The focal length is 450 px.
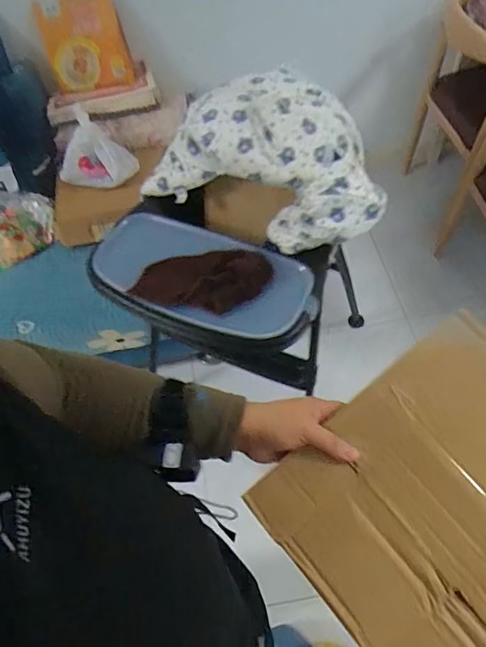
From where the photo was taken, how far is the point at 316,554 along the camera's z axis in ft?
1.414

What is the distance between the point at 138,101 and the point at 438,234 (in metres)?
1.120

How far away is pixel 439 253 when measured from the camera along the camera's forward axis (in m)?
1.639

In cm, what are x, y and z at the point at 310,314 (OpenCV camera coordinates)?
(11.9, -1.7, 80.4)

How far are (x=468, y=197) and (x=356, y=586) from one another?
56.91 inches

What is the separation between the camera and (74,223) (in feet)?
4.250

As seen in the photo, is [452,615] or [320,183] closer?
[452,615]

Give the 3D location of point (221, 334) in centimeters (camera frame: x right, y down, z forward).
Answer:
(-3.8, 2.0, 78.2)

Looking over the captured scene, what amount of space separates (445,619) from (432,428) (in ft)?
0.547

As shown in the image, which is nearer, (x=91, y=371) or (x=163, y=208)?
(x=91, y=371)

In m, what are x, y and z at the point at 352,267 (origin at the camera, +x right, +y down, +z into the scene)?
(0.457, -0.233, 1.889)

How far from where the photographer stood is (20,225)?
1.295 metres

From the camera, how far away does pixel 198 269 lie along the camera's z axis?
31.93 inches

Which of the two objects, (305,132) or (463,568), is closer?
(463,568)

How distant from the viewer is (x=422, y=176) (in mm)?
1951

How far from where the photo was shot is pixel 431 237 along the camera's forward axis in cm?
167.5

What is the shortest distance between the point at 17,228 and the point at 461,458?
1236 millimetres

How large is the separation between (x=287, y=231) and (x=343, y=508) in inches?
20.95

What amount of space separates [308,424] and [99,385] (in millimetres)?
205

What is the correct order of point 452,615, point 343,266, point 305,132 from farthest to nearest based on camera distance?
point 343,266 > point 305,132 > point 452,615

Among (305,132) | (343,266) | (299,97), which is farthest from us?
(343,266)

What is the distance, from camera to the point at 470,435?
0.439 metres

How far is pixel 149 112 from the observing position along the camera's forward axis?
1357mm
